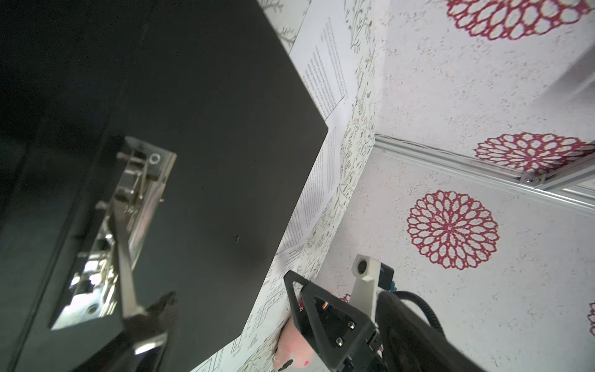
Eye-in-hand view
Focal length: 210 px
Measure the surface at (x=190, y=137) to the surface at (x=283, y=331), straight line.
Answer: Approximately 53.1 cm.
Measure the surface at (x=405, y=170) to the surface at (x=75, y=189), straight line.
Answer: Approximately 76.9 cm.
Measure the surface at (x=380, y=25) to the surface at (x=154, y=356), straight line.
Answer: Approximately 46.4 cm.
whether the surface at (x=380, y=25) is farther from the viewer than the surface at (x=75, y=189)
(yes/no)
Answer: Yes.
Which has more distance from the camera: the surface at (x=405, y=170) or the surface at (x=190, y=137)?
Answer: The surface at (x=405, y=170).
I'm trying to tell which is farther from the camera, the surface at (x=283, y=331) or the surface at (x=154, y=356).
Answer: The surface at (x=283, y=331).
